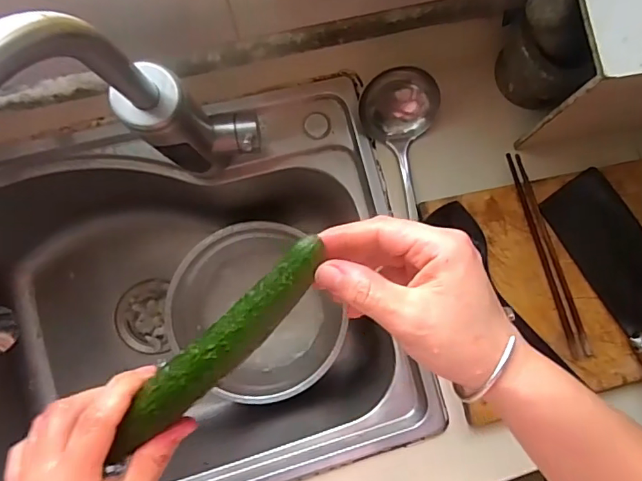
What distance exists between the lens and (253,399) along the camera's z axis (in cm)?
72.7

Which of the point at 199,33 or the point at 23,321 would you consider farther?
the point at 23,321

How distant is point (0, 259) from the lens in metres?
0.753

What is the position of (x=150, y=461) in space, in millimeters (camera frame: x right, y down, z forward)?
(-103, 137, 326)

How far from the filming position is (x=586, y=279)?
56.5 cm

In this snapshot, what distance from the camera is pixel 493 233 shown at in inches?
21.93

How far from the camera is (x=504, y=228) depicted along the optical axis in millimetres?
557

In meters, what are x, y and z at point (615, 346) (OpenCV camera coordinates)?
(0.349, 0.125, 0.547)

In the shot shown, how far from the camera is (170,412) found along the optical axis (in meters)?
0.328

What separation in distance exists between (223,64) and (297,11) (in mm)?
145

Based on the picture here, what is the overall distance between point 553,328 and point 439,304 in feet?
1.159

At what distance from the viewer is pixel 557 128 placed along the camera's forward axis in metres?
0.592

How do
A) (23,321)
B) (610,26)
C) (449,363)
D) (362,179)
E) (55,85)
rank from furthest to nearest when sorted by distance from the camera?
(23,321) > (362,179) > (55,85) > (610,26) > (449,363)

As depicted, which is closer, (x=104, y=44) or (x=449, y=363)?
(x=449, y=363)

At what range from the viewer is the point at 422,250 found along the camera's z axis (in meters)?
0.269

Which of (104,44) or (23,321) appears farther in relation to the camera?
(23,321)

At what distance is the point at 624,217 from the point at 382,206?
0.959 ft

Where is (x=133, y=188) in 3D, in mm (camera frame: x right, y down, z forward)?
(-276, -79, 802)

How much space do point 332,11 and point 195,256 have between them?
0.378m

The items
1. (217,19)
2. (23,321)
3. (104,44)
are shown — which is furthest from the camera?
(23,321)

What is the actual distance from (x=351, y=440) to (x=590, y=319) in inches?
12.28

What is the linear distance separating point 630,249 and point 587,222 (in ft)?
0.190

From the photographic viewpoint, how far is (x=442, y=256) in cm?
26.4
